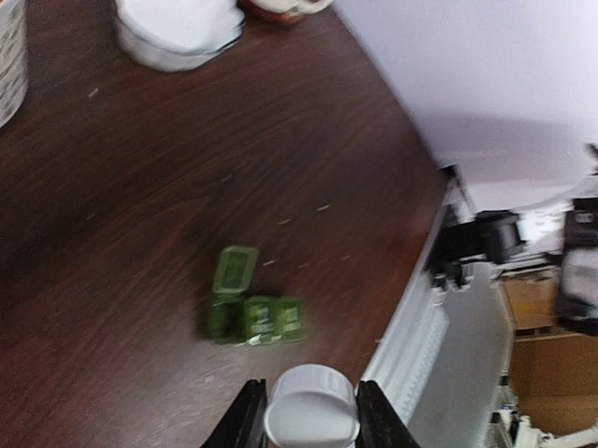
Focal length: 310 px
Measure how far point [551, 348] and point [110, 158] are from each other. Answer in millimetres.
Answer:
3210
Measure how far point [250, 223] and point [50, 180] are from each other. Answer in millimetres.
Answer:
185
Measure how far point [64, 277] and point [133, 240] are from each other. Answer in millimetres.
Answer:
63
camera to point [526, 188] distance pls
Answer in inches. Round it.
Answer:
23
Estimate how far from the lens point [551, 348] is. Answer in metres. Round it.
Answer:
2.11
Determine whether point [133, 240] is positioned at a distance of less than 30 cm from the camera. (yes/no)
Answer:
Yes
